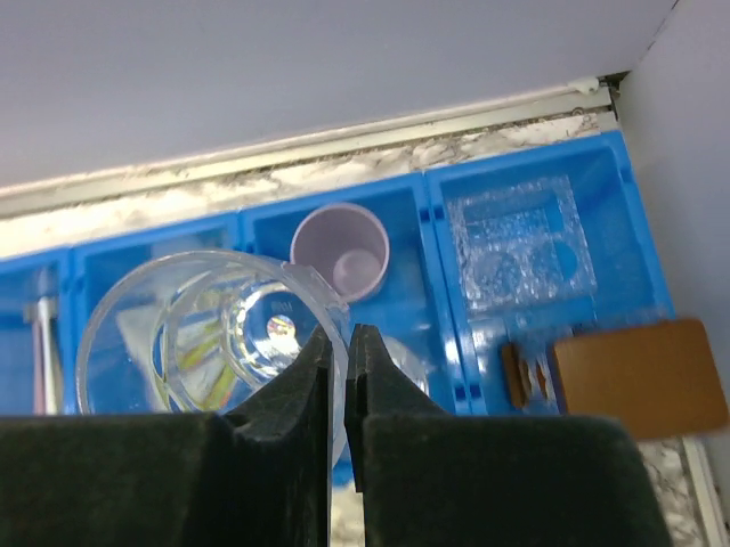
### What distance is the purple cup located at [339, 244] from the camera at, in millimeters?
It's 394mm away.

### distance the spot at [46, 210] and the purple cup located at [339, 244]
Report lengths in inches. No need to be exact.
Straight line: 15in.

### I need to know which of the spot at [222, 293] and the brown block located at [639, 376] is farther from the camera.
The brown block located at [639, 376] is more distant.

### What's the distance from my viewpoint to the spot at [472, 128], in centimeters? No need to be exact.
48cm or so.

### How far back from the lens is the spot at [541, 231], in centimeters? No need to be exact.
It's roughly 36cm from the lens.

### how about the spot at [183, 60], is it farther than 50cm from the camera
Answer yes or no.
no

